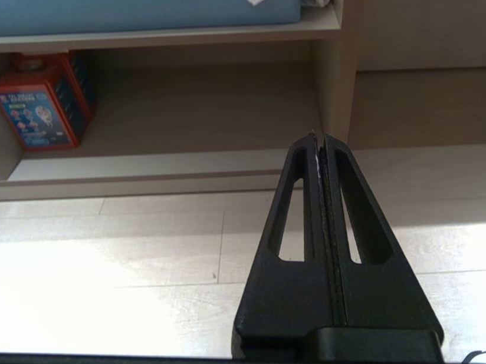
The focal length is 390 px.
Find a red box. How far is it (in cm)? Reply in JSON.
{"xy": [33, 95], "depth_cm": 87.7}
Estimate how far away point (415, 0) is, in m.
1.178
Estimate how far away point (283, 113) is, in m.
1.079
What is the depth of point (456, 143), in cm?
108.9
